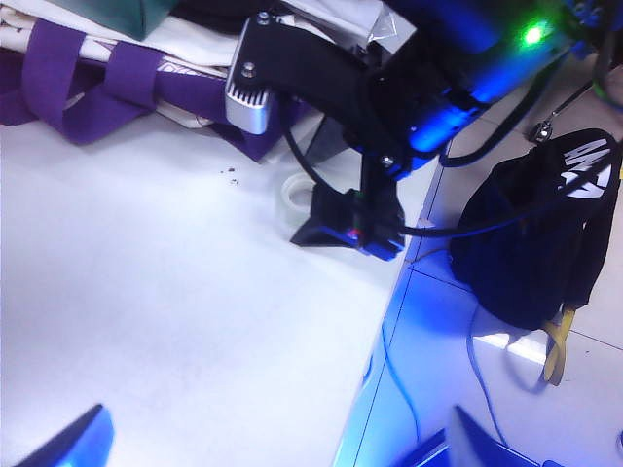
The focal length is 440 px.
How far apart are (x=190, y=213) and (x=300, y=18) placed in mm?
204

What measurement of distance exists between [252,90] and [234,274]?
138mm

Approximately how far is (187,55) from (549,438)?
3.597 feet

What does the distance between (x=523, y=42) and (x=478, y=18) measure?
0.02 metres

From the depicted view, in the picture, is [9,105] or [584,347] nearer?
[9,105]

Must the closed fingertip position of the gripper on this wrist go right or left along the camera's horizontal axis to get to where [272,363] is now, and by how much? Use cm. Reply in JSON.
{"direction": "left", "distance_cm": 2.2}

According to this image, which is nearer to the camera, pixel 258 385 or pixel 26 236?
pixel 258 385

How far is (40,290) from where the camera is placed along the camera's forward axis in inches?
11.82

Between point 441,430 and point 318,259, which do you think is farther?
point 441,430

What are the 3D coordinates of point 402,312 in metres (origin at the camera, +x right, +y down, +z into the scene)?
(0.207, 0.195, 1.104)

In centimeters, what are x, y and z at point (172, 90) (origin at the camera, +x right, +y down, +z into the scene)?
(-11.1, -10.8, 33.4)

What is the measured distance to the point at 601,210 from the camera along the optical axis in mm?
929

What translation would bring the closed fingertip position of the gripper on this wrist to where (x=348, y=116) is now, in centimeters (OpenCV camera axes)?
(2.5, -10.3, 14.7)

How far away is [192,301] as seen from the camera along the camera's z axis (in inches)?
12.07

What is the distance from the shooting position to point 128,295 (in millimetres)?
304

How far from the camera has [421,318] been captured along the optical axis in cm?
110.2

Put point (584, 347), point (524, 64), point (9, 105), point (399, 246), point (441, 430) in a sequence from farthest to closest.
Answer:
point (584, 347) > point (441, 430) > point (9, 105) > point (399, 246) > point (524, 64)

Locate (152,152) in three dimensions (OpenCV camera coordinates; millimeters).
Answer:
(-136, -67, 361)

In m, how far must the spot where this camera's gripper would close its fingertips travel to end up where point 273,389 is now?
0.20

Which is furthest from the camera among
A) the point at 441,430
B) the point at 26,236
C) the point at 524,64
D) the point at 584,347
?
the point at 584,347

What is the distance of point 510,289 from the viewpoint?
1.03 m

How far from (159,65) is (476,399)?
992 mm

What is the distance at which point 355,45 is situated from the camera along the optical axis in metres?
0.40

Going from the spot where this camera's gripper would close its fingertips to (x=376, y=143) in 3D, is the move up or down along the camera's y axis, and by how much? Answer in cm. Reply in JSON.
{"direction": "up", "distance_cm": 8.9}

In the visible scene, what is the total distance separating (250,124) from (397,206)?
93 millimetres

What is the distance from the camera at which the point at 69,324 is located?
0.957ft

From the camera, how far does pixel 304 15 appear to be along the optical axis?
1.307ft
